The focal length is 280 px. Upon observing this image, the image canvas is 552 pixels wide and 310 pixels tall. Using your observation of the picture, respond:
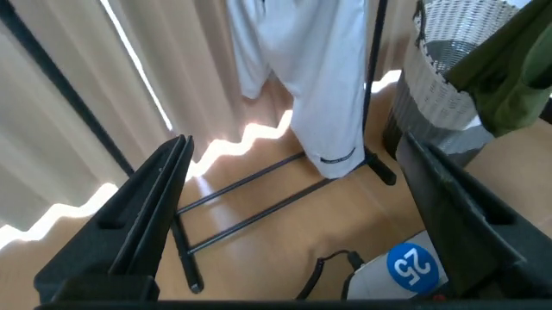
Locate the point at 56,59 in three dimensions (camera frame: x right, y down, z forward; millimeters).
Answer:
(-525, -232, 684)

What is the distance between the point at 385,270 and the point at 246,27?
0.674 metres

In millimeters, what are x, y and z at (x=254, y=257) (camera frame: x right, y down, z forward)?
(-57, 333, 910)

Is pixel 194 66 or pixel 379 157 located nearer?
pixel 194 66

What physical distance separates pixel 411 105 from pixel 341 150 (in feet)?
1.124

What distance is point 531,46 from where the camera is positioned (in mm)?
480

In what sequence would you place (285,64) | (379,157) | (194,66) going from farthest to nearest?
1. (379,157)
2. (194,66)
3. (285,64)

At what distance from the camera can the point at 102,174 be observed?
980 mm

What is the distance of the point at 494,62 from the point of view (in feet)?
1.925

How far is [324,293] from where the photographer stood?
84.0 cm

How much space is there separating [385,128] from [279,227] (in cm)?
58.4

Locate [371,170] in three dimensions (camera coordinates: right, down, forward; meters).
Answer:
(0.381, 0.062, 1.089)

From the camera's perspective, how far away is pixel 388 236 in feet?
3.047

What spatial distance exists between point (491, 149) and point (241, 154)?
100.1 cm

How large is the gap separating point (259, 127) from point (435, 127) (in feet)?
2.100

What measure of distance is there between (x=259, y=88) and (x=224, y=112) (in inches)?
6.72

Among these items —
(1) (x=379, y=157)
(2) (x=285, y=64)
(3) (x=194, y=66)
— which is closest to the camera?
(2) (x=285, y=64)

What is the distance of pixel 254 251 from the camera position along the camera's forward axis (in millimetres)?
925

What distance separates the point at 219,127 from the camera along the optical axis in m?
1.064

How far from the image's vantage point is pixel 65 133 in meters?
0.824

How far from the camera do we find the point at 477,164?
1.076 metres

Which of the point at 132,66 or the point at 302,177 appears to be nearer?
the point at 132,66

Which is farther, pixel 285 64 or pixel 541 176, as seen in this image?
pixel 541 176
